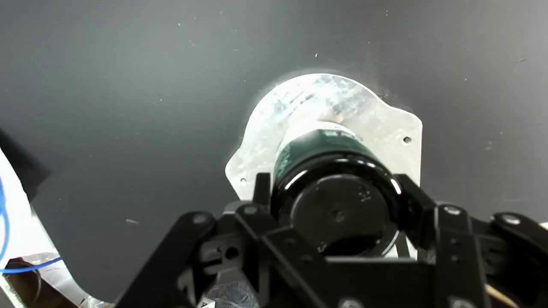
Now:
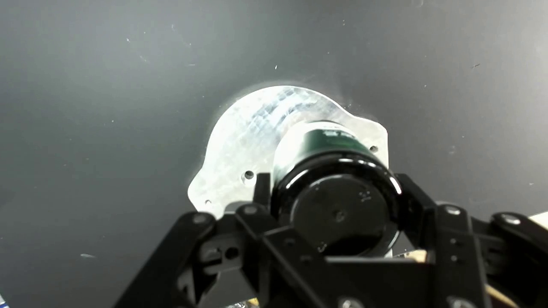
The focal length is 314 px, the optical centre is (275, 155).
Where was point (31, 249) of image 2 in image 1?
[84, 211]
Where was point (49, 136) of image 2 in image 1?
[104, 111]
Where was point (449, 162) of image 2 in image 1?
[484, 158]
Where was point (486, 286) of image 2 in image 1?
on the gripper
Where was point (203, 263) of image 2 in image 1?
on the gripper
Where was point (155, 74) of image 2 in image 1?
[202, 58]
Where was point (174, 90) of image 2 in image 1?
[219, 74]
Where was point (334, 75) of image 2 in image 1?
[372, 65]
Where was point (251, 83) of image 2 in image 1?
[291, 70]
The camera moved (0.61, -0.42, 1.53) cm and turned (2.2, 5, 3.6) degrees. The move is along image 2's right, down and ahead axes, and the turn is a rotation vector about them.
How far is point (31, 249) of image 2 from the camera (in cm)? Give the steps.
In image 1: (84, 211)
Lens distortion: small
With the camera's turn undone = (84, 211) rotated by (-2.2, -5, -3.6) degrees = (47, 241)
Parallax in x = 47 − 31 = 16 px
Pixels from centre = 47 − 275 = -228 px
Depth = (focal length × move right − pixels from centre × move ahead) / parallax = (314 × 0.61 − (-228) × 1.53) / 16 = (191.54 − (-348.84)) / 16 = 540.38 / 16 = 33.8 cm
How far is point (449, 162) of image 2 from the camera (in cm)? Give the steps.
In image 1: (484, 158)
Lens distortion: small
With the camera's turn undone = (484, 158) rotated by (-2.2, -5, -3.6) degrees = (447, 158)
Parallax in y = 158 − 162 = -4 px, too small to triangulate
Estimated depth ≈ 30.8 cm
